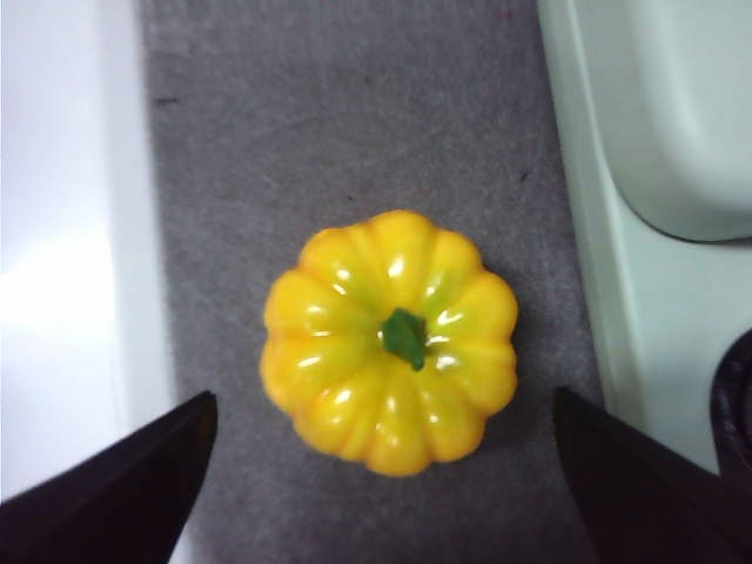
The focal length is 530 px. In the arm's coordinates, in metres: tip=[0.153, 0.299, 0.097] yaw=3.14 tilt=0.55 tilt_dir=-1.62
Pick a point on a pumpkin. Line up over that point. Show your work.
Pumpkin: pixel (390, 341)
Spot straight below the gripper: (386, 402)
Error right in the picture ≈ 0.001 m
Error up in the picture ≈ 0.017 m
Picture right, in the arm's axes = (cos(yaw), sin(yaw)) = (cos(3.14), sin(3.14)) = (-1.000, 0.002)
Picture up, in the arm's axes = (-sin(yaw), cos(yaw)) = (-0.002, -1.000)
Move = error right * picture right + error up * picture up = 0.001 * (-1.000, 0.002) + 0.017 * (-0.002, -1.000) = (-0.001, -0.017) m
Target = tip + move = (0.153, 0.299) + (-0.001, -0.017) = (0.152, 0.282) m
Distance to move = sqrt((-0.001)^2 + (-0.017)^2) = 0.017 m
Lined up before the move (within 0.02 m)? 0.017 < 0.02, so yes
